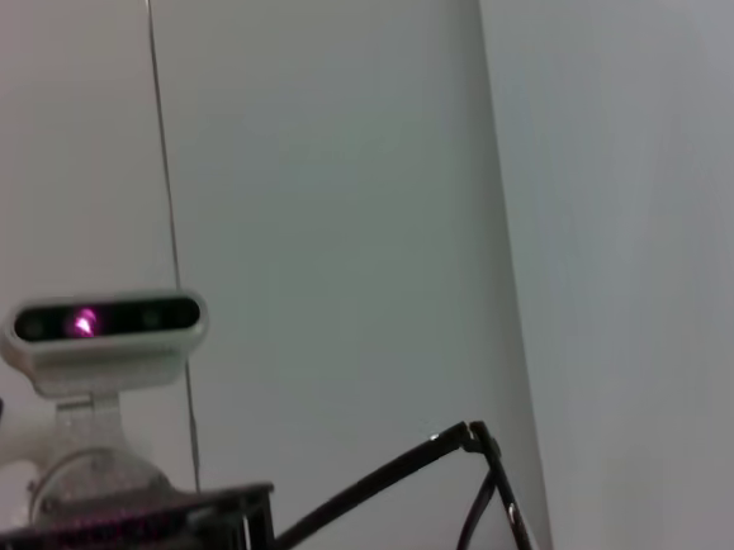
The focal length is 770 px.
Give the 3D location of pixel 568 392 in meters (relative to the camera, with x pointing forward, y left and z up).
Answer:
(0.875, -0.229, -0.133)

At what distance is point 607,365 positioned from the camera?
80.0 cm

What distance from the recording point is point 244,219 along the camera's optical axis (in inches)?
32.28

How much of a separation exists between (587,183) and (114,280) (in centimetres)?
49.3

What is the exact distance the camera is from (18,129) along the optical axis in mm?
746

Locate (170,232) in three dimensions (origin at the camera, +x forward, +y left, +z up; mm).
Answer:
(793, 203, 44)

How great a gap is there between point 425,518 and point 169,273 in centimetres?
39.7

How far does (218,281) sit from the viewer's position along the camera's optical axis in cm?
80.8

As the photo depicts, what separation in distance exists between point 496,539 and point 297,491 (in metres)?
0.253

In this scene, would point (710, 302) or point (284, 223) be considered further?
point (284, 223)

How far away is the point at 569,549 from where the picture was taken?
2.969 ft

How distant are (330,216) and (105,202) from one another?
23.5 centimetres

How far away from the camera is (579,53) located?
0.789m

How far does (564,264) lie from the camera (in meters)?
0.855

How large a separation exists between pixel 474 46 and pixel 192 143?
14.25 inches

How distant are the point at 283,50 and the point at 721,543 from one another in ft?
2.118

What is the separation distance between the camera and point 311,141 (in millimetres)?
848

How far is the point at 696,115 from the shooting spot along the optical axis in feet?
2.134

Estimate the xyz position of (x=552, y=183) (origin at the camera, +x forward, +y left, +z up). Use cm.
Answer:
(86.2, -20.7, 10.3)

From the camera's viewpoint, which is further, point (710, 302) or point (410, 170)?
point (410, 170)
